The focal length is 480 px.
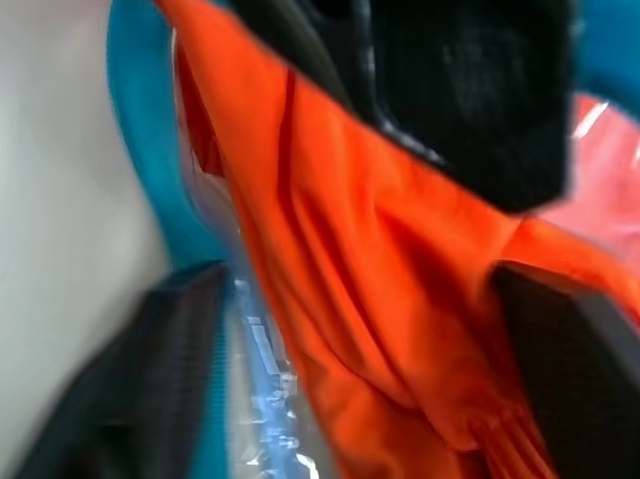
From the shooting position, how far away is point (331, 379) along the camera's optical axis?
9.3cm

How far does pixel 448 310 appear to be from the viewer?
3.73 inches

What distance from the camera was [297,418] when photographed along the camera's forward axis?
9.7cm

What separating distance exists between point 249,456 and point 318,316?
3.1 cm

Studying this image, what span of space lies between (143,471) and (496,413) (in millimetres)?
63

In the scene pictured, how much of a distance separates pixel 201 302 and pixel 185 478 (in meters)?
0.028

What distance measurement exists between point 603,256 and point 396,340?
0.177 feet

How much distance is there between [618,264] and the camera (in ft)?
0.347

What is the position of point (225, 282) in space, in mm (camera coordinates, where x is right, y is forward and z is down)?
(-19, 97, 9)

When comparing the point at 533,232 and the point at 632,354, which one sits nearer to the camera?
the point at 632,354

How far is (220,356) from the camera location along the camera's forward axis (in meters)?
0.095

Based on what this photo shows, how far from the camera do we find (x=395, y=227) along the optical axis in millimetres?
92

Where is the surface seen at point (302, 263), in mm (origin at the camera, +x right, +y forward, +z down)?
(-3, 91, 5)

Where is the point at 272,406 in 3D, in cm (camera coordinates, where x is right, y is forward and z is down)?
(-1.0, 9.7, 3.4)

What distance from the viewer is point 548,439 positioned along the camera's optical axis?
76 mm

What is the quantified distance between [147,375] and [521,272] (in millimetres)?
68

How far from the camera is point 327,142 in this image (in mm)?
87

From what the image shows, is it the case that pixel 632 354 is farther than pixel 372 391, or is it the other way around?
pixel 372 391

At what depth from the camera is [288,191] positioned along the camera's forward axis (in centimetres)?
8.7

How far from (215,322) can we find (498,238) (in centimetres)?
6.1

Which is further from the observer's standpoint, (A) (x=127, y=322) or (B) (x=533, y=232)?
(B) (x=533, y=232)
